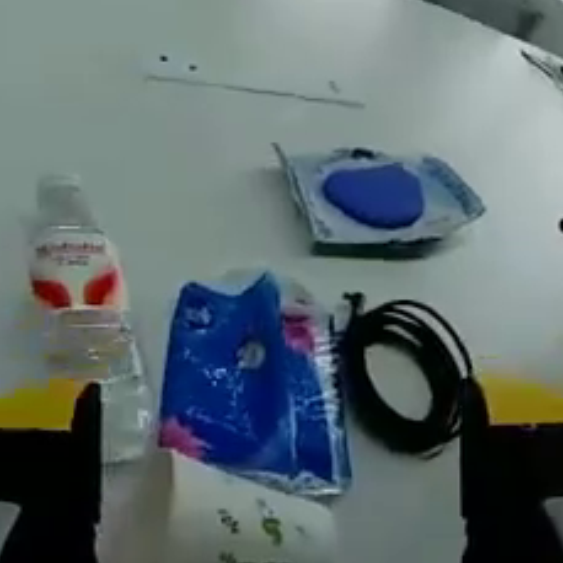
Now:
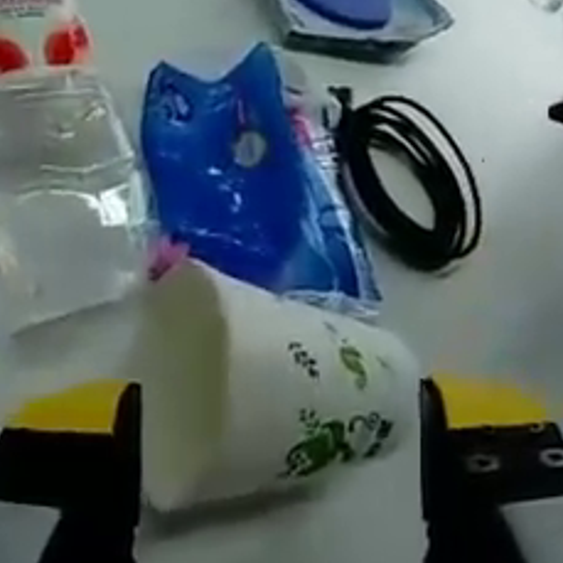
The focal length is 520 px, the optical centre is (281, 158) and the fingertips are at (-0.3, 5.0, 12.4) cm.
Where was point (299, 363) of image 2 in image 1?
[224, 523]
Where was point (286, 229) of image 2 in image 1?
[267, 424]
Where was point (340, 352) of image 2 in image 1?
[263, 520]
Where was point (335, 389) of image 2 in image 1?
[252, 543]
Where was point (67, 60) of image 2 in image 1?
[100, 301]
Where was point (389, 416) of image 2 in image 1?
out of view
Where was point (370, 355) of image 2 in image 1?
[289, 523]
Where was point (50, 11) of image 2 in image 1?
[92, 260]
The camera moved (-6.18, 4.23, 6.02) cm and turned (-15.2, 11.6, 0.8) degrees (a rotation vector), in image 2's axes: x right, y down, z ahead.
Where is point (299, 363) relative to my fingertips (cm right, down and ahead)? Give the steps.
Same point in image 1: (224, 523)
Lens distortion: noticeable, but triangulation still works here
Without the rotation = (224, 523) rotated by (15.2, -11.6, -0.8) degrees = (132, 357)
Disparity in x = 132 − 299 = -167 px
Pixels from centre = 132 − 281 = -149 px
Depth = (focal length × move right − pixels from centre × move ahead) / disparity = (520 × (-6.18) − (-149) × 6.02) / (-167) = (-3213.6 − (-896.98)) / (-167) = -2316.62 / (-167) = 13.9 cm
Right of the camera ≈ 0.5 cm
Down from the camera ≈ 5.8 cm
From the fingertips = (right, down, depth) − fingertips = (0.5, 5.8, 13.9) − (-0.3, 5.0, 12.4) = (0.8, 0.8, 1.5) cm
Between the fingers? maybe
